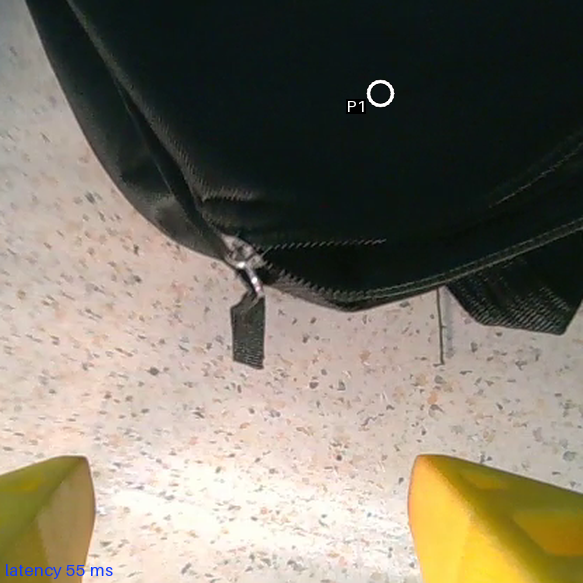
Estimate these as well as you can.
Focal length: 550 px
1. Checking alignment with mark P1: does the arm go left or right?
right
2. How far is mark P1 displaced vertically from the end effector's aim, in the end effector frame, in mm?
Around 53 mm up, I think.
